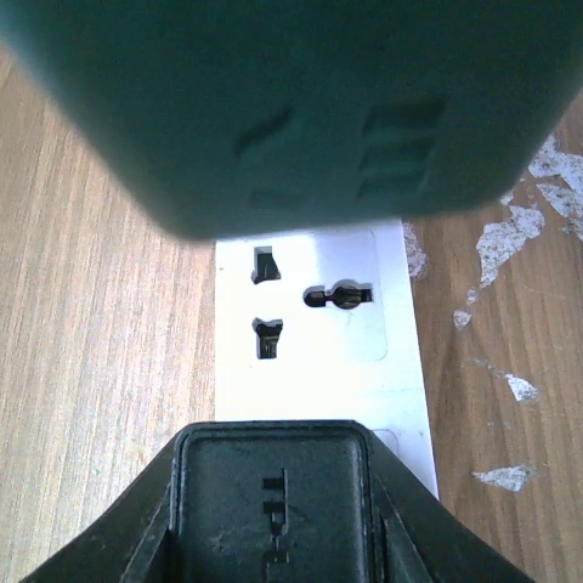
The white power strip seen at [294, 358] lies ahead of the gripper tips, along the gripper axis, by 23 mm.
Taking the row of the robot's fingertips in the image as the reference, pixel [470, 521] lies below it.
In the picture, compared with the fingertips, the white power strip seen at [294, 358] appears higher.
